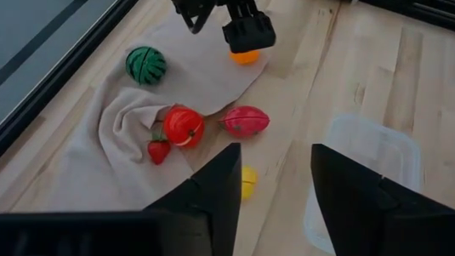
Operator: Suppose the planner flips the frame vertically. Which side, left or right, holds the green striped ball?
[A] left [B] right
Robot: A
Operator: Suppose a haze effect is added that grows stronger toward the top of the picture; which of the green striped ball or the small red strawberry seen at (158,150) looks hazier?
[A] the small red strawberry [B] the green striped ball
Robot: B
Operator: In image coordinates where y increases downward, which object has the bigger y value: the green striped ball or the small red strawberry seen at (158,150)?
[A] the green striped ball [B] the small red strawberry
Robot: B
